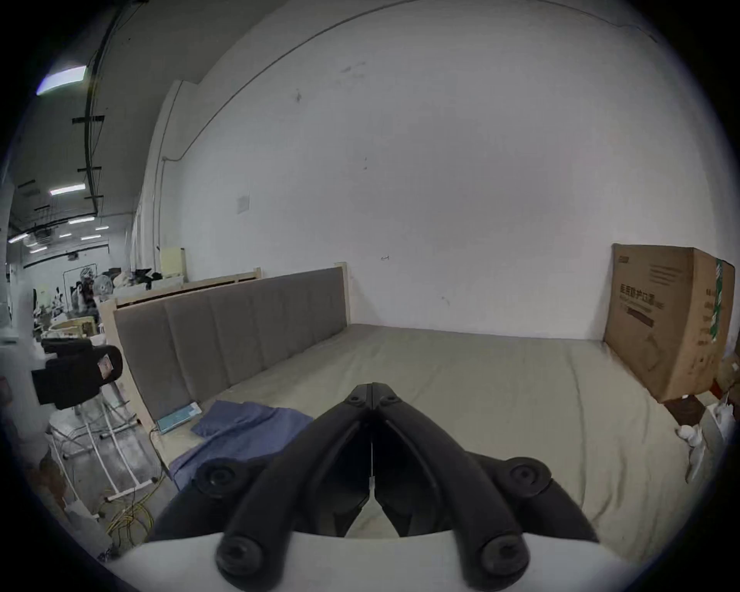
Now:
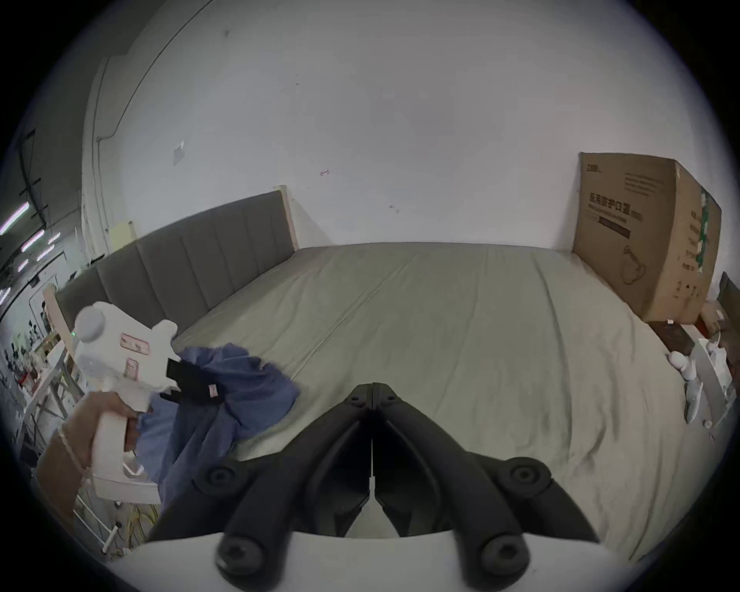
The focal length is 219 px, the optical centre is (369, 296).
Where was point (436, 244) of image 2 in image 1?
[480, 335]
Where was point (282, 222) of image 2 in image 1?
[339, 297]
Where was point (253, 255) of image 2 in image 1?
[311, 324]
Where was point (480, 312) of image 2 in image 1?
[519, 406]
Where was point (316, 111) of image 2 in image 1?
[382, 197]
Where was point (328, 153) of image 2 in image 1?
[390, 239]
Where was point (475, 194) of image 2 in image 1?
[519, 289]
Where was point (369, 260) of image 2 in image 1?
[421, 348]
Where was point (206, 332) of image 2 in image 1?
[265, 391]
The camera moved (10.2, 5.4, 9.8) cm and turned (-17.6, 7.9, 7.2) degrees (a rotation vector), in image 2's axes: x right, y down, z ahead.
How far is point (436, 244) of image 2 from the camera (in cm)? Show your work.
In image 1: (480, 335)
Lens distortion: too large to triangulate
Depth: about 95.4 cm
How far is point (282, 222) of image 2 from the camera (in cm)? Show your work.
In image 1: (339, 297)
Lens distortion: too large to triangulate
Depth: about 106.3 cm
